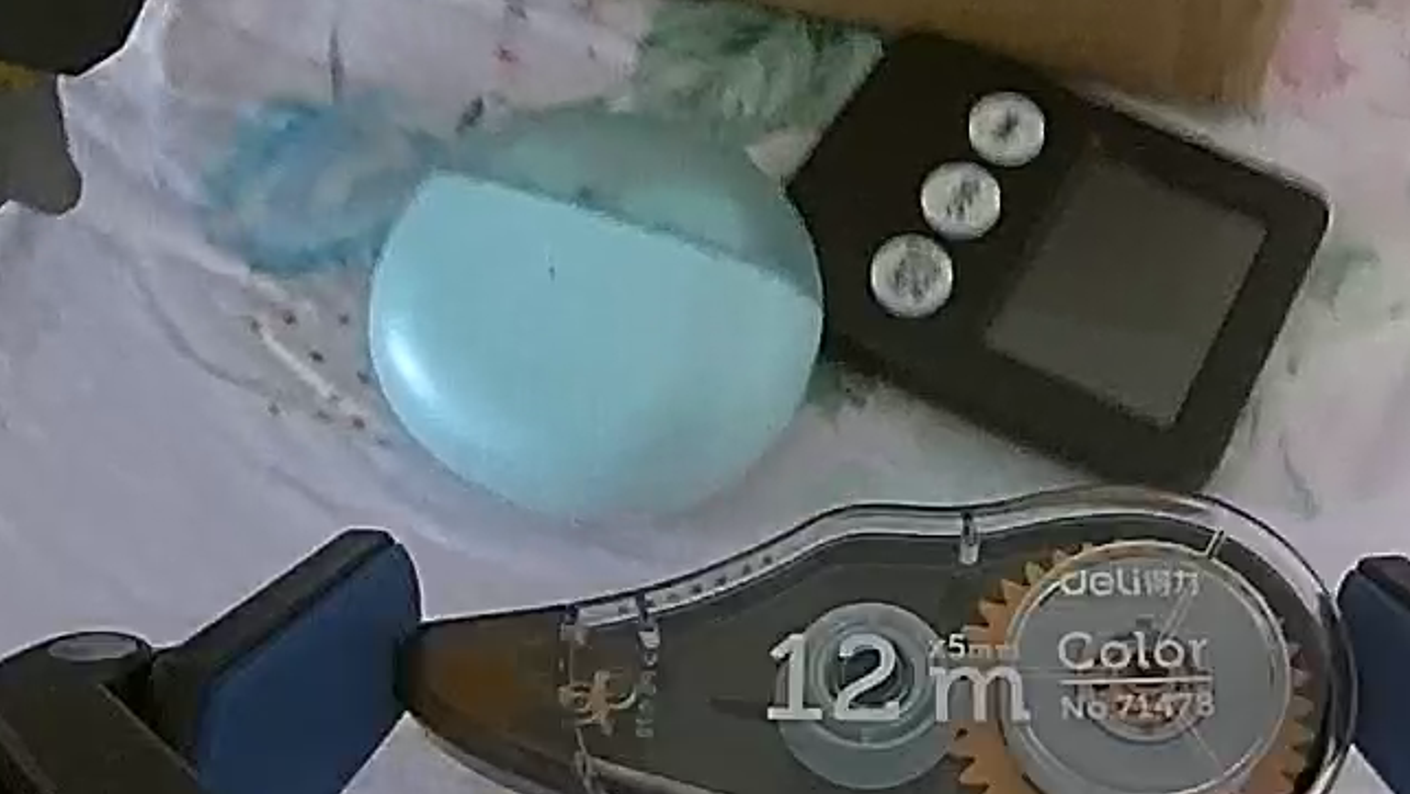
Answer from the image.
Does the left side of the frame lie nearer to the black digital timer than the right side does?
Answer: no
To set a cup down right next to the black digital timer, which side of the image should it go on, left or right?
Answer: right
